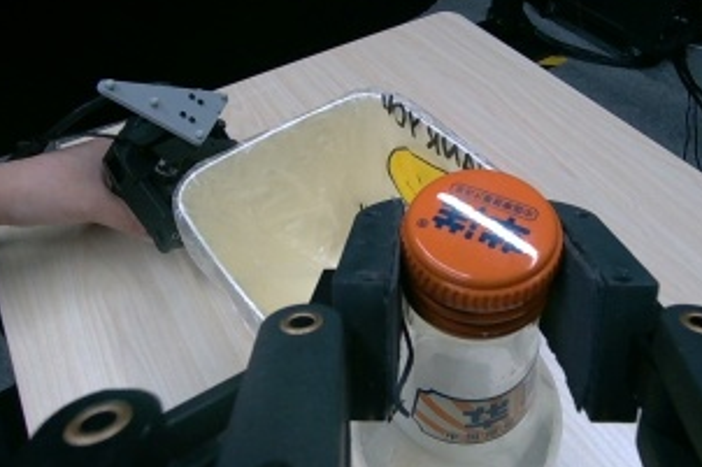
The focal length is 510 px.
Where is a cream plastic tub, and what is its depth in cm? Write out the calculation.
Location: (273, 198)
Opposite edges: (203, 269), (418, 110)
Size in the image = sqrt((418 - 203)**2 + (269 - 110)**2) = 267 px
Physical size ~ 16.5 cm
Depth = focal length * physical size / size in the image = 510 * 16.5 / 267 = 31.5 cm
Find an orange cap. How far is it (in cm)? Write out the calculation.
Location: (480, 226)
Opposite edges: (481, 170), (481, 335)
Size in the image = 335 - 170 = 165 px
Physical size ~ 3.1 cm
Depth = focal length * physical size / size in the image = 510 * 3.1 / 165 = 9.6 cm
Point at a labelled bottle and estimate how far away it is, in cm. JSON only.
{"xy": [470, 433], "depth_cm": 10.4}
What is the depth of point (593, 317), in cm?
7.6
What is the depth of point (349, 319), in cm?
7.5
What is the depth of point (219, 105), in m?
0.385
